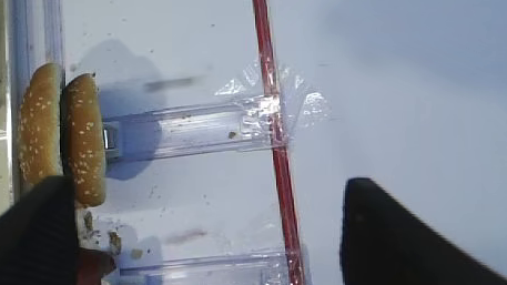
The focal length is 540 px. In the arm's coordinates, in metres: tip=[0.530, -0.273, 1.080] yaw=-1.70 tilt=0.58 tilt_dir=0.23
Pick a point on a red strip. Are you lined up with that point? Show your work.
Red strip: pixel (290, 224)
Going straight down, the gripper lands at: (294, 177)
Offset right in the picture ≈ -0.003 m
Offset up in the picture ≈ -0.033 m
Picture right, in the arm's axes = (cos(yaw), sin(yaw)) = (cos(-1.70), sin(-1.70)) = (-0.129, -0.992)
Picture up, in the arm's axes = (-sin(yaw), cos(yaw)) = (0.992, -0.129)
Move = offset right · picture right + offset up · picture up = -0.003 · (-0.129, -0.992) + (-0.033) · (0.992, -0.129) = (-0.032, 0.007) m
Target = tip + move = (0.530, -0.273) + (-0.032, 0.007) = (0.498, -0.266) m
Length of the move = √((-0.032)² + 0.007²) = 0.033 m
Lined up (within 0.02 m)? 0.033 ≥ 0.02, so no
